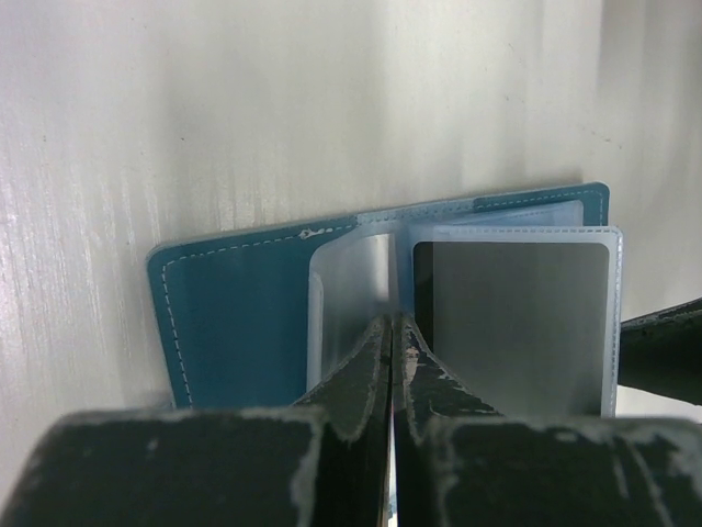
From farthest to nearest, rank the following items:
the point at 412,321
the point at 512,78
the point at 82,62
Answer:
the point at 512,78, the point at 412,321, the point at 82,62

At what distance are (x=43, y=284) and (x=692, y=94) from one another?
10.50 inches

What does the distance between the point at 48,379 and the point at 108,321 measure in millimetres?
18

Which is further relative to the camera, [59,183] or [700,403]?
[700,403]

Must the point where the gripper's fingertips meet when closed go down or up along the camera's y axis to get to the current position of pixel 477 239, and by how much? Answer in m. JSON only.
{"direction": "up", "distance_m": 0.026}

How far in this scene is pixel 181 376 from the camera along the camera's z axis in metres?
0.125

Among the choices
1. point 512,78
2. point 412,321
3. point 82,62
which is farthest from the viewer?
point 512,78

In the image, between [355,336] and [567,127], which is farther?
[567,127]

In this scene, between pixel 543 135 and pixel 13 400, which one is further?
pixel 543 135

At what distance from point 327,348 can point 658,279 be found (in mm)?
178

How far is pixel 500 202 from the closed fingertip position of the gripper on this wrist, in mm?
59

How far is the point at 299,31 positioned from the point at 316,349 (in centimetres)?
8.8

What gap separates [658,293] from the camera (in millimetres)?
220

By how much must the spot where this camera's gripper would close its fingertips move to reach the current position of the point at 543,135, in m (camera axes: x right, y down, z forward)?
(0.059, -0.068, 0.024)

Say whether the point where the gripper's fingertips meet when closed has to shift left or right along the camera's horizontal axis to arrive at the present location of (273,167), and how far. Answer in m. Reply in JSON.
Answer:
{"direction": "left", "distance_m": 0.034}

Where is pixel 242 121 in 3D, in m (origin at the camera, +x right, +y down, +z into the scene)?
(-0.028, -0.037, 0.126)

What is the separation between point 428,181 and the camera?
153mm

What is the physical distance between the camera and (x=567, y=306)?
12.9 cm

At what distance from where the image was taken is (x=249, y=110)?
12.6cm

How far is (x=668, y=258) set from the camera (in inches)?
8.65

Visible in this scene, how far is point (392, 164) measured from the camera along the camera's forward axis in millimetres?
146

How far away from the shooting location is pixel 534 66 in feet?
0.545

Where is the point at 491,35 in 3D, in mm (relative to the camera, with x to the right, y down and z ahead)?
(48, -77, 156)

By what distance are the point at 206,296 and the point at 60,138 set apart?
0.155 ft

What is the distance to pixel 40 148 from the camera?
0.358 feet

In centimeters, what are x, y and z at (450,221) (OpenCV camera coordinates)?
(3.3, -1.4, 15.5)

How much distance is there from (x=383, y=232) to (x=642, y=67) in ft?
0.480
